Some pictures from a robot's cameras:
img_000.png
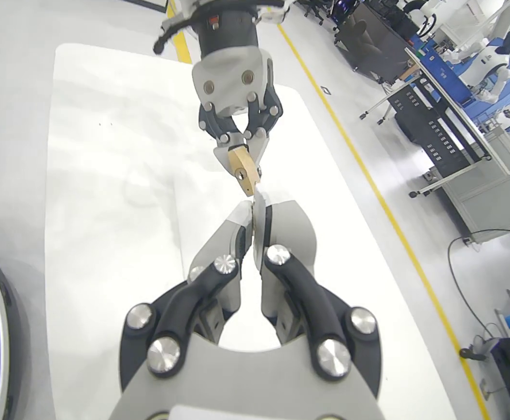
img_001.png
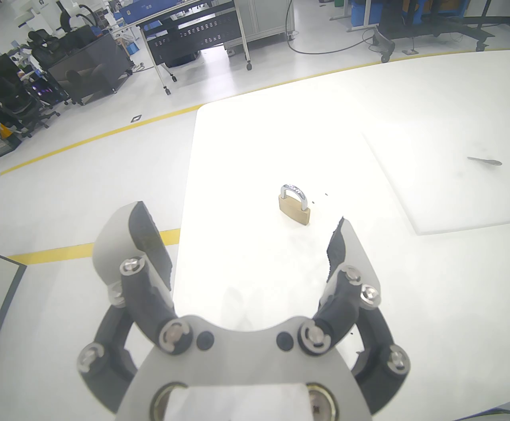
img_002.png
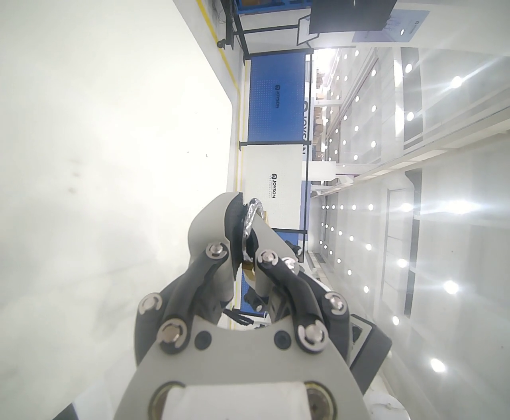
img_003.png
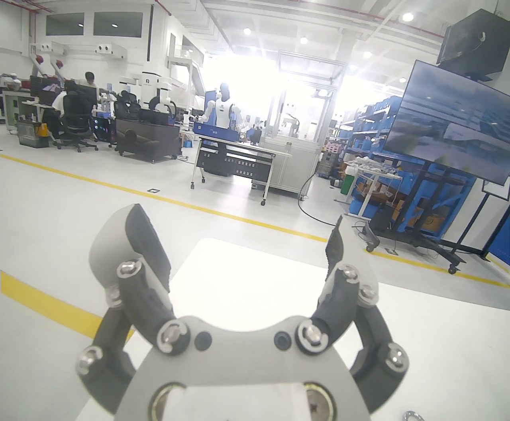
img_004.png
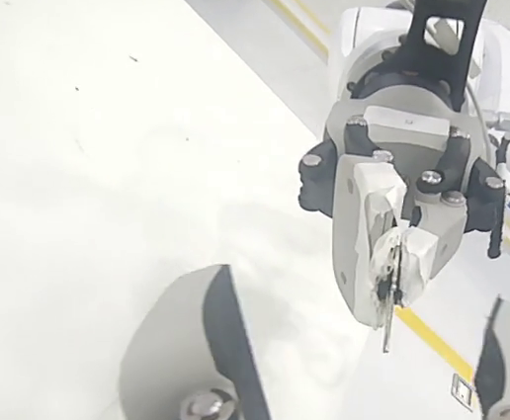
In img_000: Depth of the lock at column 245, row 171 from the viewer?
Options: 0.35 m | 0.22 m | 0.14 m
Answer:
0.22 m
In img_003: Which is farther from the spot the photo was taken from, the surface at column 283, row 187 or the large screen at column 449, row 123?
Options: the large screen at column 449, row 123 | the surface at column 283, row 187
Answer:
the surface at column 283, row 187
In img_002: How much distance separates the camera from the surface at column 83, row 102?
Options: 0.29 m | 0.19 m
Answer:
0.19 m
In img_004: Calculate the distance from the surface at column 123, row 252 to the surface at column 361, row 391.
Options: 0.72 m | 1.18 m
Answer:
1.18 m
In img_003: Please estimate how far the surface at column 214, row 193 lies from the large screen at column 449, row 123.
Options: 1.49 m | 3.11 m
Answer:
3.11 m
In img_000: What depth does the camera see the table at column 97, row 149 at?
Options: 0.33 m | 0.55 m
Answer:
0.33 m
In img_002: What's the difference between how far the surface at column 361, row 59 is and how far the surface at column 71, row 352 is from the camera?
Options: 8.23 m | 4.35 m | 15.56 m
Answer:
4.35 m
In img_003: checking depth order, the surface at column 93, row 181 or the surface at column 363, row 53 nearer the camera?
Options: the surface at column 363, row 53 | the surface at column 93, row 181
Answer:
the surface at column 93, row 181
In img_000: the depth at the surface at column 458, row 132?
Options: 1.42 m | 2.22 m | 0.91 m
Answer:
2.22 m
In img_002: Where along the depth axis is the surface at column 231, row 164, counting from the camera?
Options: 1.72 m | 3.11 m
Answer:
3.11 m
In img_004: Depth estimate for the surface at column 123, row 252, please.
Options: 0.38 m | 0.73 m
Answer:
0.38 m
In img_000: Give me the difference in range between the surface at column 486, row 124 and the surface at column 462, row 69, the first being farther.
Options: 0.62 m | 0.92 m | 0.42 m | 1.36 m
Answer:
0.62 m
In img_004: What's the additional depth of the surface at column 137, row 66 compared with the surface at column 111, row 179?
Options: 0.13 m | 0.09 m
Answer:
0.13 m
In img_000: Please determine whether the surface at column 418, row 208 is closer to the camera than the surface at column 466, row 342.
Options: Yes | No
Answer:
No
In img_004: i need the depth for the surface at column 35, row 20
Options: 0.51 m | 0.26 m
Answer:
0.51 m
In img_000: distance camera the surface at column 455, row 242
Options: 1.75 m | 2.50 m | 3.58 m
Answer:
2.50 m
